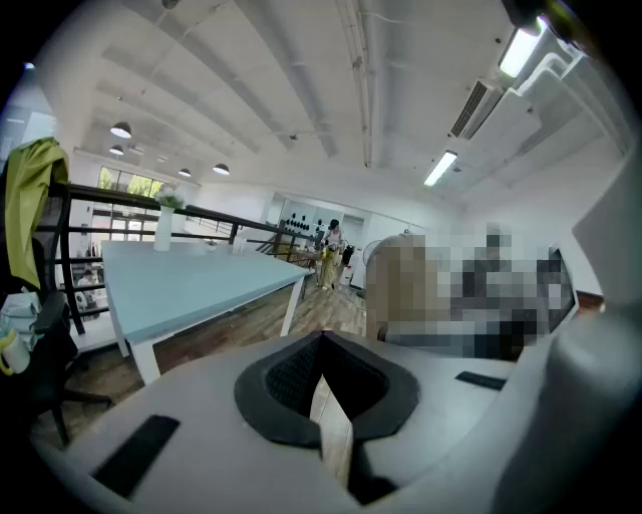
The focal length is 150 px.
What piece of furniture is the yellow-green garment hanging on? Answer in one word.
Chair
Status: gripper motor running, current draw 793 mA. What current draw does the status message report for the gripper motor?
793 mA
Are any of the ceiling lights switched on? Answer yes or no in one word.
Yes
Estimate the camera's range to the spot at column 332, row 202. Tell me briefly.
13.9 ft.
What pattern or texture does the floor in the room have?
The floor has a wood-grain plank pattern.
